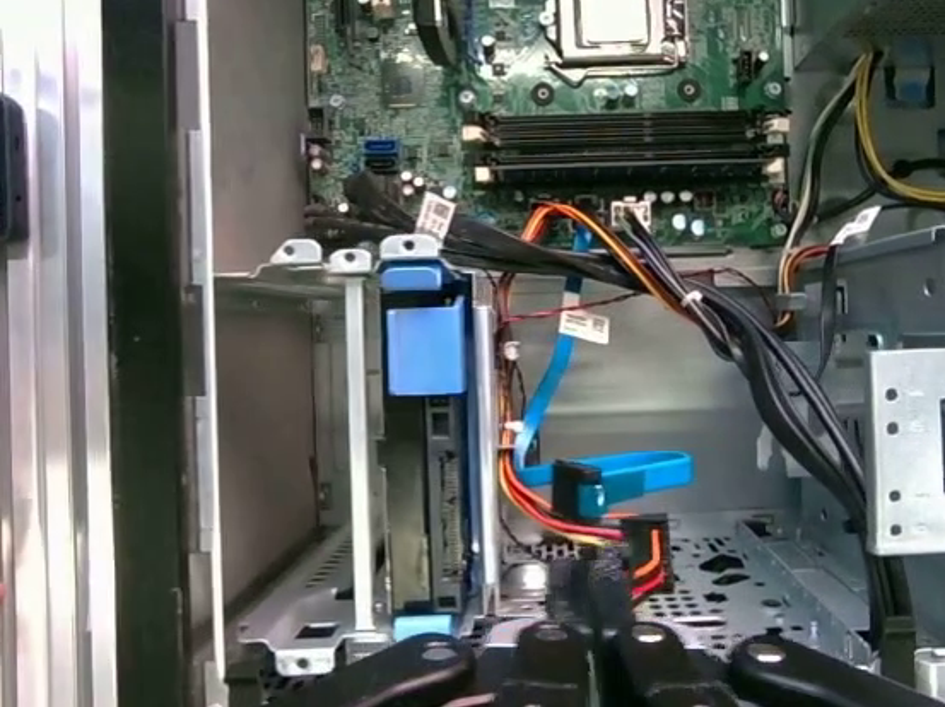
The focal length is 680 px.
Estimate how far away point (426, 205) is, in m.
0.270
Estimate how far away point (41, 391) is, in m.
0.359
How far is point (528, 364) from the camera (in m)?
0.348
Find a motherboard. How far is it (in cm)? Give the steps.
Location: (510, 57)
Edges: (310, 77), (783, 77)
Apparent size = 783 - 310 = 473 px
Actual size ≈ 24.1 cm
Distance = focal length * actual size / apparent size = 680 * 24.1 / 473 = 34.6 cm
